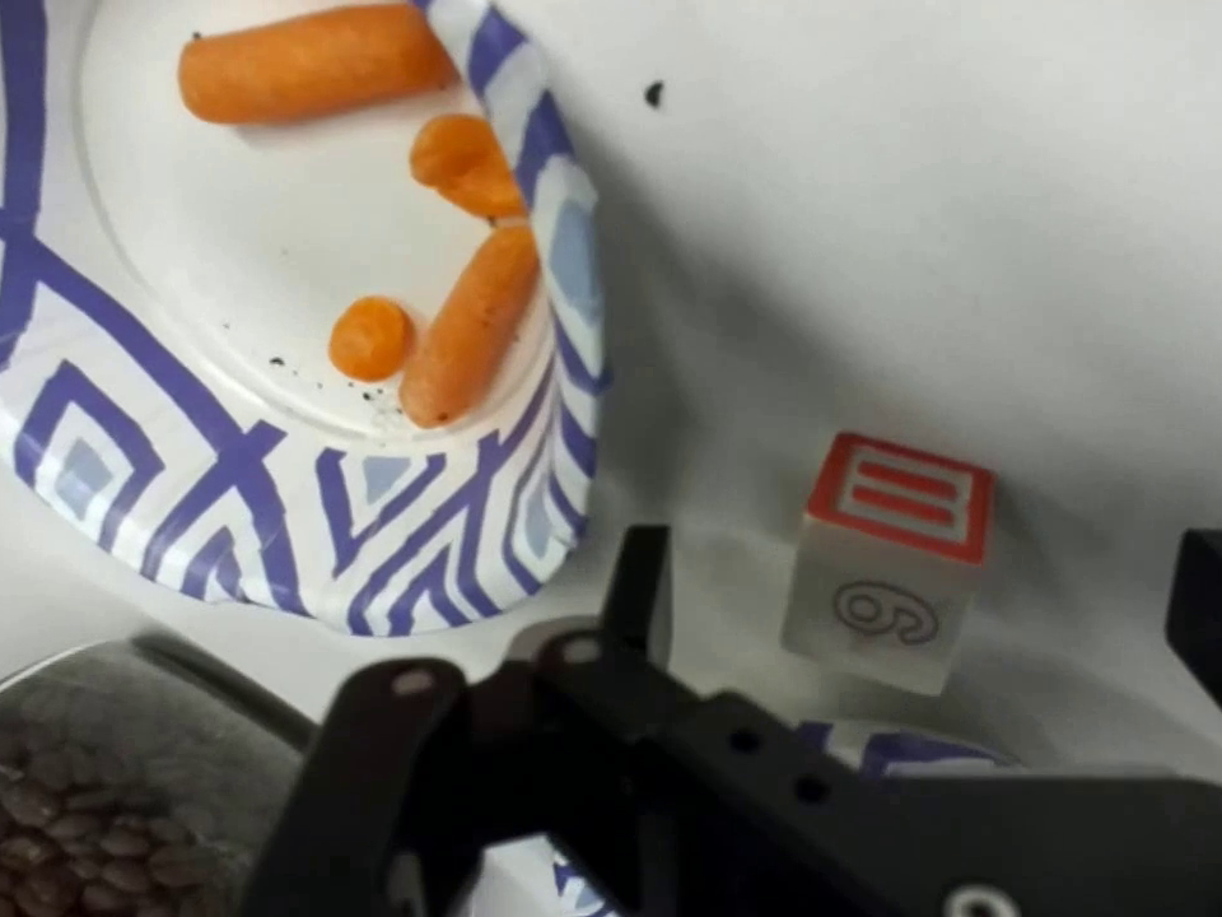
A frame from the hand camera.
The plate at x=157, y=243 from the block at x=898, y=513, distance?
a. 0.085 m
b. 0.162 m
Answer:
b.
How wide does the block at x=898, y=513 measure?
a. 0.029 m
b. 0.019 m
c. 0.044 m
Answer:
a.
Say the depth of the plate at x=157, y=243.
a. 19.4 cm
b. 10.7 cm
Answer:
a.
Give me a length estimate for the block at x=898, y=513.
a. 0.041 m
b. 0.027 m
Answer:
a.
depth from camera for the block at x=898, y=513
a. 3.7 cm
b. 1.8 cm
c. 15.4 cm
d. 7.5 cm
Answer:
c.
